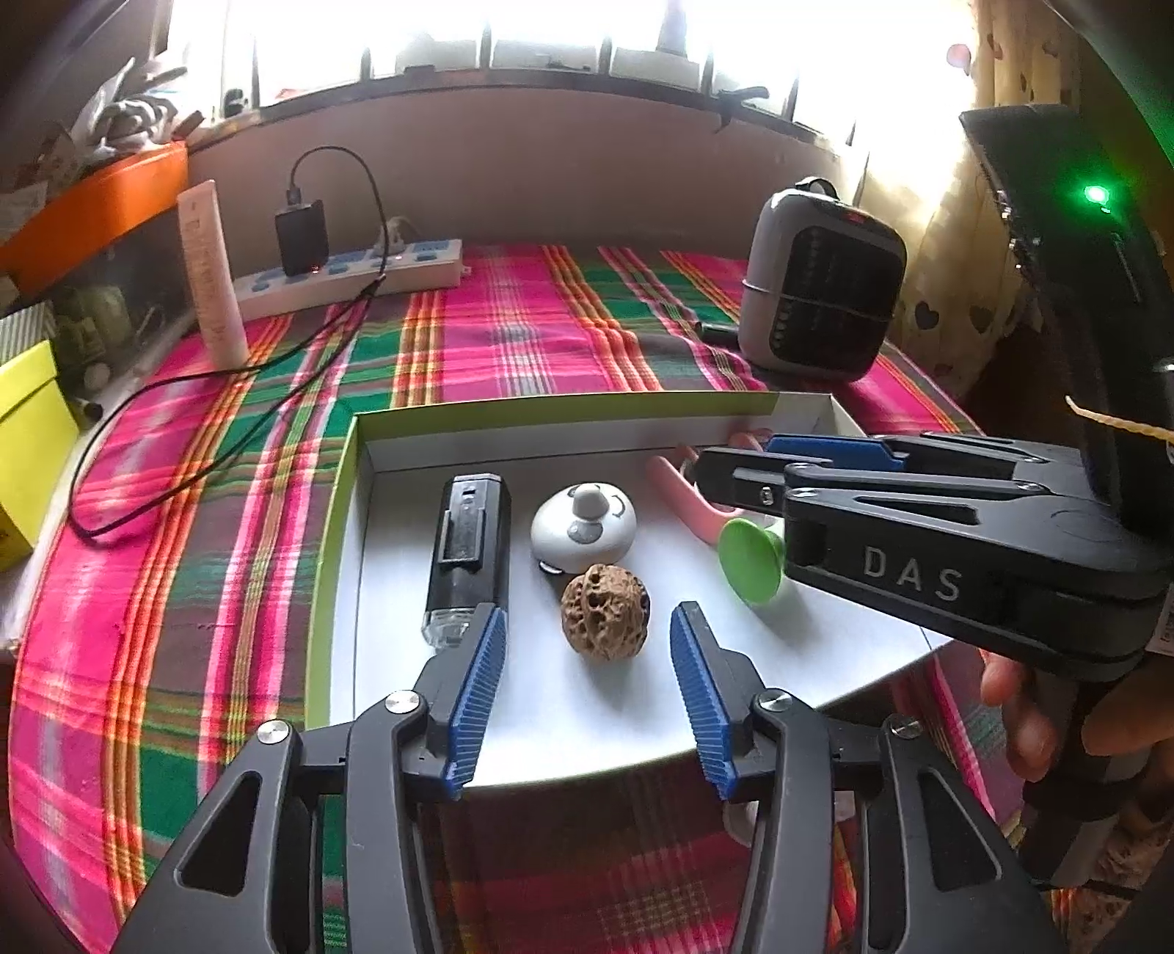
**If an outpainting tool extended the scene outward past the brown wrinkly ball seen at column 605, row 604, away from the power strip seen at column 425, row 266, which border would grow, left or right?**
right

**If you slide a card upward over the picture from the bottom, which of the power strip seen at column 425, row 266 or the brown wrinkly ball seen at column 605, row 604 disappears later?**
the power strip

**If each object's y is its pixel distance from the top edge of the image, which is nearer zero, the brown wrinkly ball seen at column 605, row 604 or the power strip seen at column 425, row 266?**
the power strip

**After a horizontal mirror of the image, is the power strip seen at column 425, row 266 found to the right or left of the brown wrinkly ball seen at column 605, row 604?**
right

